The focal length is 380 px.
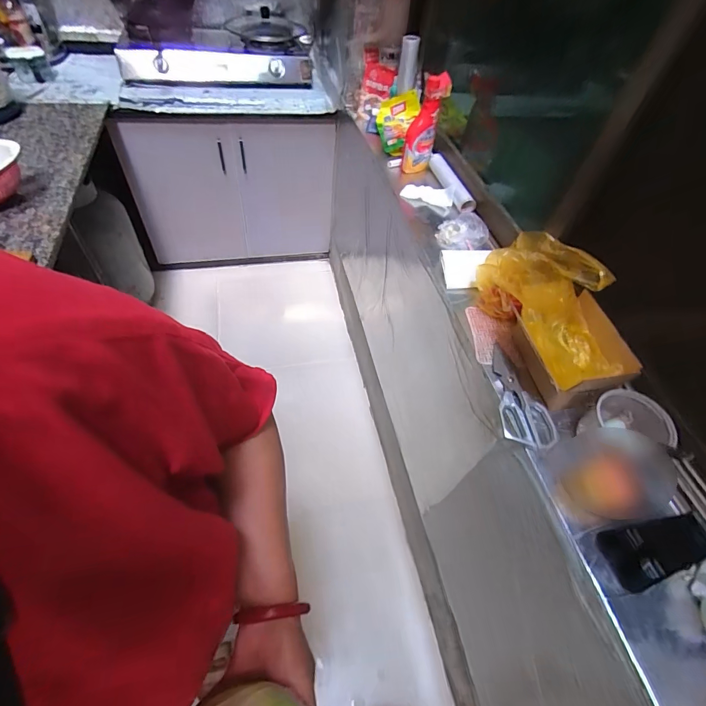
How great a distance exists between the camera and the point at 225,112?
133.5cm

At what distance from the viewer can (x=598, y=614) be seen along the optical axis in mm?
486

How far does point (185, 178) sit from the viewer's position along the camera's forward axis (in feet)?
5.03

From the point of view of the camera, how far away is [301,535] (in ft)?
3.99

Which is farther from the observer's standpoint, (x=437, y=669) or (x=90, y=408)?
(x=437, y=669)

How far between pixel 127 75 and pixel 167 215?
49.5cm

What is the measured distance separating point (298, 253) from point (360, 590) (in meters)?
1.47

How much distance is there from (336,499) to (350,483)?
2.76 inches

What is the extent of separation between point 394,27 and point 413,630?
176.5 centimetres

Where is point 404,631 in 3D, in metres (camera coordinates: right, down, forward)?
(0.147, 0.799, 1.081)

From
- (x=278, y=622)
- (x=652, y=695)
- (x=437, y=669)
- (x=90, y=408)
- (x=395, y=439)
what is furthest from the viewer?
(x=395, y=439)

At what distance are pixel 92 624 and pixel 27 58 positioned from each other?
6.047ft

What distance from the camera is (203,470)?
0.26 meters

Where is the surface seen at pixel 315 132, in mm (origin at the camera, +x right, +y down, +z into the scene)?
(-144, -853, 1453)

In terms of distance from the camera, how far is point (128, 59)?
4.272 ft

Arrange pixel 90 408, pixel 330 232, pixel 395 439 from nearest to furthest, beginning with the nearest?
pixel 90 408 → pixel 395 439 → pixel 330 232

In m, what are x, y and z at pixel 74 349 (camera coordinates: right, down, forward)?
(-0.113, -0.001, 0.152)

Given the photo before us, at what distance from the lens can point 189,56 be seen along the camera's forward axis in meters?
1.29

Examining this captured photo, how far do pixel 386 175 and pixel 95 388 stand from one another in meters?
1.11

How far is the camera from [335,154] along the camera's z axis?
1533 millimetres

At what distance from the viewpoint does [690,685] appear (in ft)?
1.45

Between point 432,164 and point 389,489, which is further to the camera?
point 389,489

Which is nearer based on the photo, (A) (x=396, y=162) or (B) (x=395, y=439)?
(A) (x=396, y=162)
